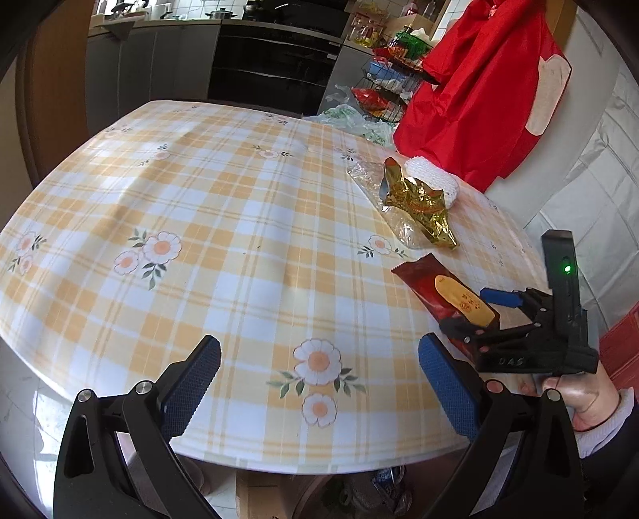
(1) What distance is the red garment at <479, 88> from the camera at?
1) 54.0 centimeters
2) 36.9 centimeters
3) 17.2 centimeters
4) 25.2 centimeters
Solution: 2) 36.9 centimeters
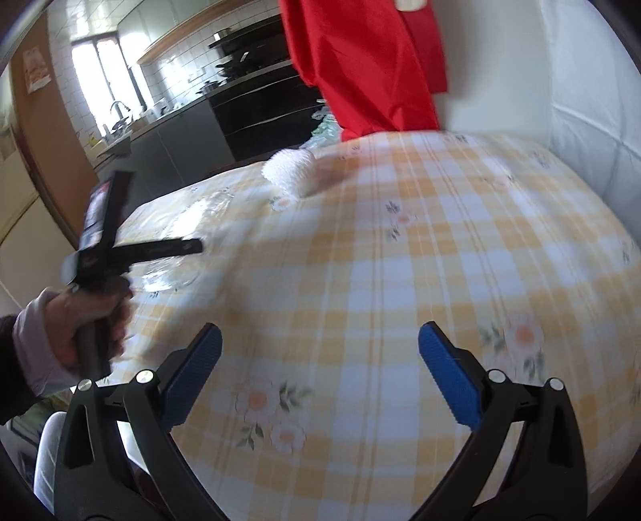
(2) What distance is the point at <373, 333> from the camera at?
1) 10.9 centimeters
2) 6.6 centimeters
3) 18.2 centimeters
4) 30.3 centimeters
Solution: 3) 18.2 centimeters
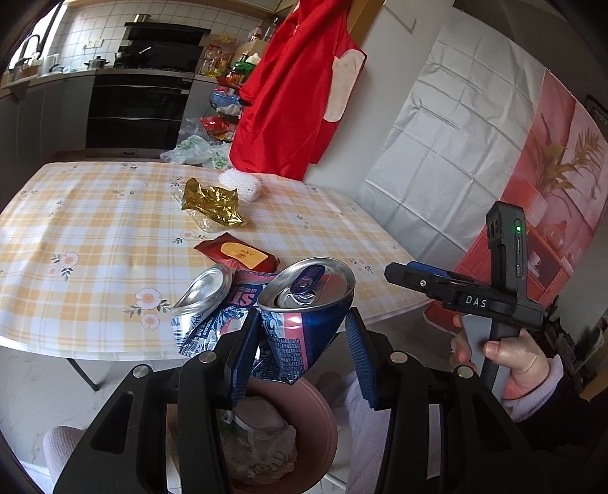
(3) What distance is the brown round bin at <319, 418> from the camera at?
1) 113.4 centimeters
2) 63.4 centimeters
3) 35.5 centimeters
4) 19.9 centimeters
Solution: 3) 35.5 centimeters
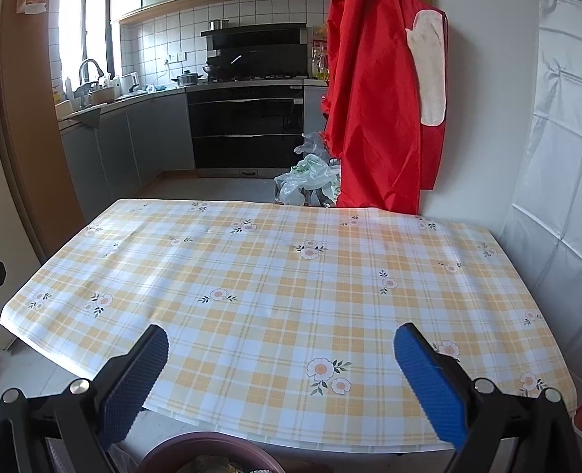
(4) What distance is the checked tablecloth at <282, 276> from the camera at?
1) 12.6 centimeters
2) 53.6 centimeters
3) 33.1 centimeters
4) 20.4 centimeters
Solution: 2) 53.6 centimeters
